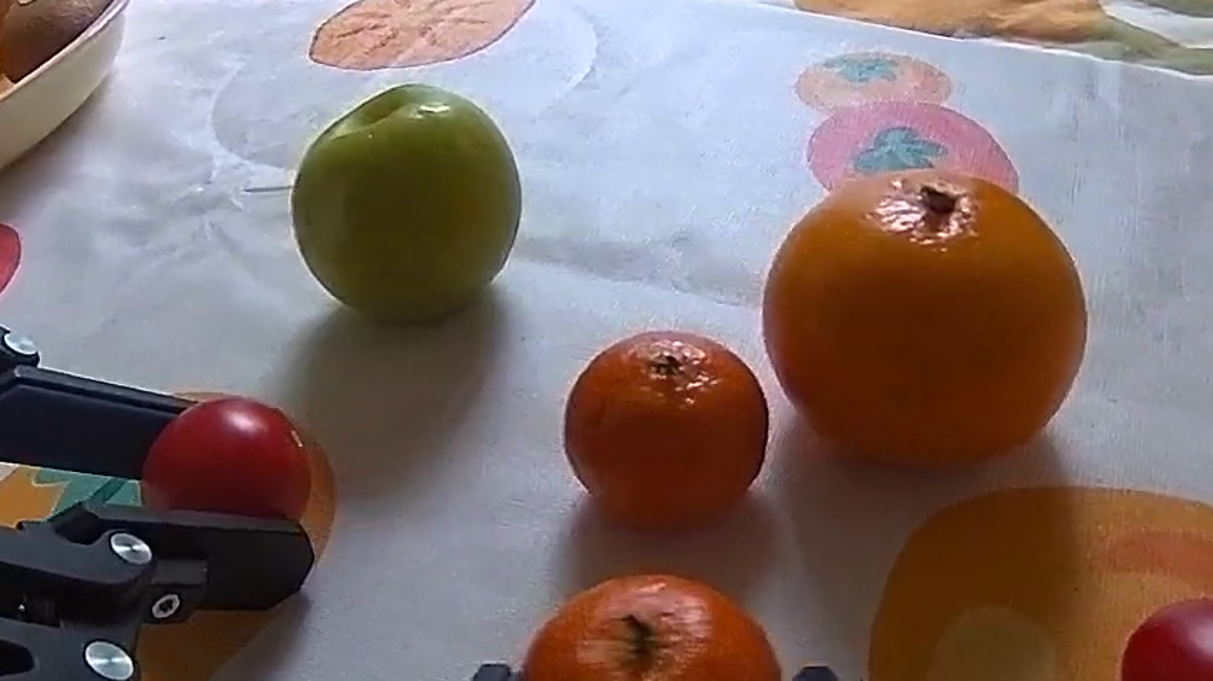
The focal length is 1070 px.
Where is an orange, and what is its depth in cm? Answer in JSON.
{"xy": [929, 320], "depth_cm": 17.7}
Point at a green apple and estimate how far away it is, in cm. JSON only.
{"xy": [407, 192], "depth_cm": 21.5}
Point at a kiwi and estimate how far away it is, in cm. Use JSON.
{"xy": [60, 6], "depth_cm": 32.9}
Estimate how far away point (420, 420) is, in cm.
22.2
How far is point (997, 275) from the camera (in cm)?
17.5
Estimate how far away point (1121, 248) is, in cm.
24.9
